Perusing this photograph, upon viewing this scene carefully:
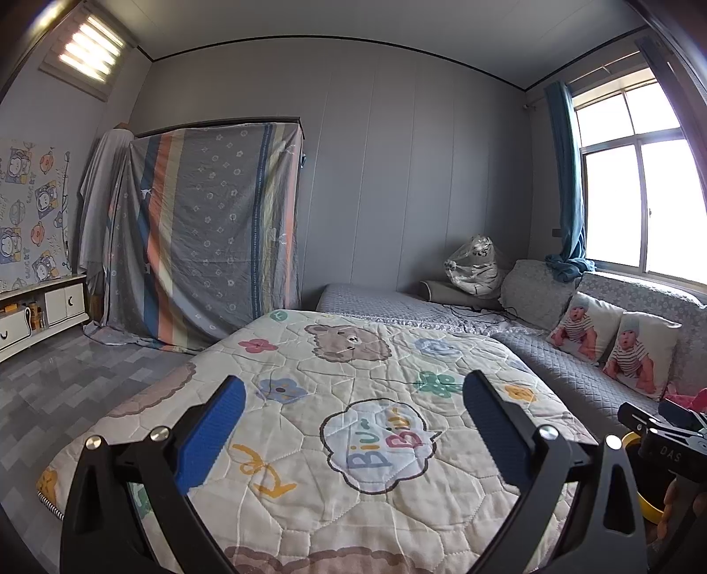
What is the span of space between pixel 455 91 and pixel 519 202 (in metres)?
1.306

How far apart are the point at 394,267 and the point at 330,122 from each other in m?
1.416

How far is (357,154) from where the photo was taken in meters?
2.066

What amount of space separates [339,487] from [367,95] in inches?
105.43

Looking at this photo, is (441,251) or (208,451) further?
(441,251)

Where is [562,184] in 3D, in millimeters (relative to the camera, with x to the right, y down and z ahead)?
(1697, -951, 1580)

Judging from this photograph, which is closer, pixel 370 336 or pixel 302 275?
pixel 370 336

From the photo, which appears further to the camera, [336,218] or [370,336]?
[336,218]

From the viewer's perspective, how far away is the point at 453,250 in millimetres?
2304

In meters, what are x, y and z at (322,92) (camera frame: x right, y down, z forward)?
(-0.285, -1.884, 1.909)

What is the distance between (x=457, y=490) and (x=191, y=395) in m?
0.367

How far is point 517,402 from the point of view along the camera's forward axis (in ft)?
1.298

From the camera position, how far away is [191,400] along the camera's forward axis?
12.46 inches

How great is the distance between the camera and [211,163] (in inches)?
59.19

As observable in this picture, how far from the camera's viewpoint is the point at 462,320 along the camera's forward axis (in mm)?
1544

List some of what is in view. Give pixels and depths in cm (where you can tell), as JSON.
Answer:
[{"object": "low white cabinet", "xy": [44, 309]}, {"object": "wardrobe", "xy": [208, 230], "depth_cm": 159.7}, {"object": "cream cartoon quilt", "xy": [354, 380], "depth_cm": 46.6}]

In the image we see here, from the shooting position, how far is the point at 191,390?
0.342 metres

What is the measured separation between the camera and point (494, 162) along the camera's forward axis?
2.152m
